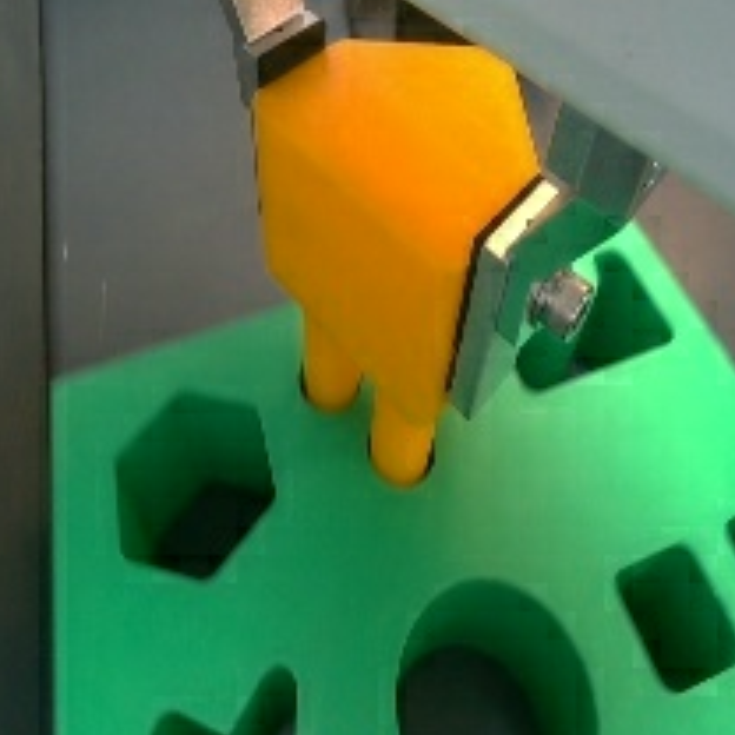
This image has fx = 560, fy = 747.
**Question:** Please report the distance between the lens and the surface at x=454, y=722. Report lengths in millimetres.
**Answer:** 189

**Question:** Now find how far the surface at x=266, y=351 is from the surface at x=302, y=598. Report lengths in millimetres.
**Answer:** 70

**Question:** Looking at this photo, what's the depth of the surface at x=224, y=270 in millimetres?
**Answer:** 286

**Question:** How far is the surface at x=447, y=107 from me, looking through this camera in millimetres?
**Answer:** 138

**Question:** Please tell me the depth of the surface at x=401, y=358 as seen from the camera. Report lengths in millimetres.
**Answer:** 134

